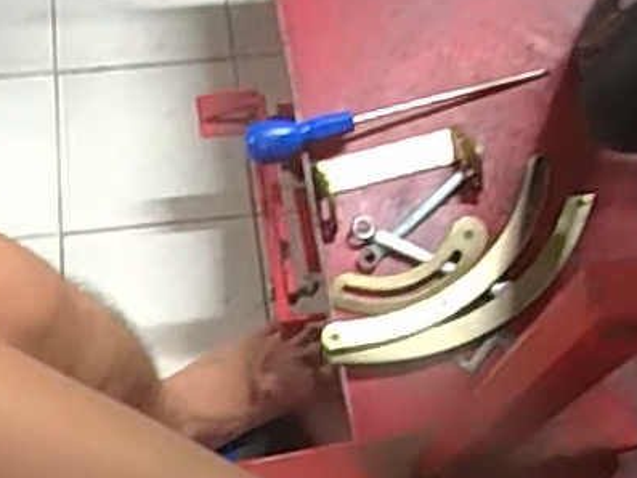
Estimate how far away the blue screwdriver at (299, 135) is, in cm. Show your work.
Edge pixels: (247, 147), (548, 70)
True size across the line of sight ≈ 26.7 cm
Size in pixels = √((548 − 247)² + (147 − 70)²) = 311 px
Focal length ≈ 890 px
Depth = focal length × true size ÷ size in pixels = 890 × 26.7 ÷ 311 = 76.4 cm
